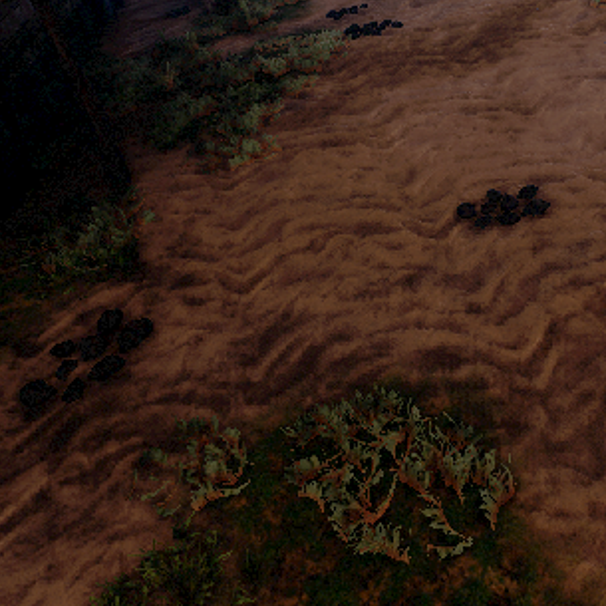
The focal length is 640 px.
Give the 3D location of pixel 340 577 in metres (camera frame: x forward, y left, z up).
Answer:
(2.79, -0.18, -1.09)

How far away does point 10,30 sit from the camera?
729 cm

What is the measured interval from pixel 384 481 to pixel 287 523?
470mm

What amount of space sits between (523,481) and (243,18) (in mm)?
8904

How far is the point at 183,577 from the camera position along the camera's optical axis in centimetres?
290

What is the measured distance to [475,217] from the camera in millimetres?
4494

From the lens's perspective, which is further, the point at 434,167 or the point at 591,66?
the point at 591,66

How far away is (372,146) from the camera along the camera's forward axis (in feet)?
18.1

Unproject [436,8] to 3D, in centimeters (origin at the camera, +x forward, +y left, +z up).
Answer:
(833, -190, 418)

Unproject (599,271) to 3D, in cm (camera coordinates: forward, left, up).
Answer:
(370, -181, 20)

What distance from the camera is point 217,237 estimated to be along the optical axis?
497 centimetres

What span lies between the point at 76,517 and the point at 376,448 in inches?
59.0

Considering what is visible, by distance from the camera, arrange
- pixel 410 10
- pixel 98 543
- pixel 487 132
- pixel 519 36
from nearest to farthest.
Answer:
pixel 98 543
pixel 487 132
pixel 519 36
pixel 410 10

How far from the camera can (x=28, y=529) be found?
11.2 ft

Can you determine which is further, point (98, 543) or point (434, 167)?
point (434, 167)

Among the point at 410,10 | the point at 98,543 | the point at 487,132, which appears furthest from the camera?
the point at 410,10

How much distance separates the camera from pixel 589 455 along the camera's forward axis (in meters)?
2.87

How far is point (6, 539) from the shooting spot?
3.38m

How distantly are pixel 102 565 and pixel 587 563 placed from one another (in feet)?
6.82

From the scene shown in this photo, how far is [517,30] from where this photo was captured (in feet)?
23.1

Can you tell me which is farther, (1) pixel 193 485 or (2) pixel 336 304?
(2) pixel 336 304

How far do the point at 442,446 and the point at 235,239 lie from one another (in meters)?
2.46

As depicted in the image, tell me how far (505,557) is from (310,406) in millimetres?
1271
